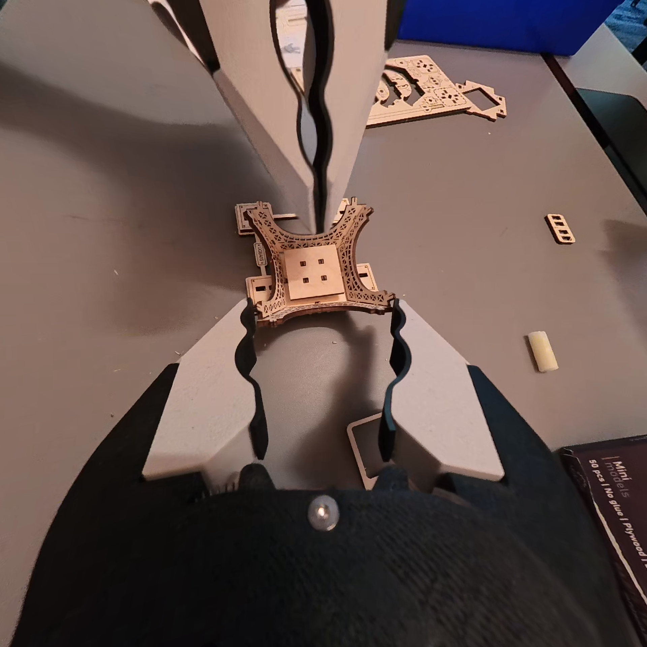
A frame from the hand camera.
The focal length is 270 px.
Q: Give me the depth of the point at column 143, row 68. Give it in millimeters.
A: Approximately 232 millimeters.
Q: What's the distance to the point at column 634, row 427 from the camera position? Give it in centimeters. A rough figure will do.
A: Approximately 17 centimeters.
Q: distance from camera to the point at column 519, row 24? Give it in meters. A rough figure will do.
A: Approximately 0.32 meters.
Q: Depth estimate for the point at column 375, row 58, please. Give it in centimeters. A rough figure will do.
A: Approximately 9 centimeters.
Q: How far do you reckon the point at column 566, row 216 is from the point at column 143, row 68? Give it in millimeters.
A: Approximately 391 millimeters.
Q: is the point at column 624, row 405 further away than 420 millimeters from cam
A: Nope.
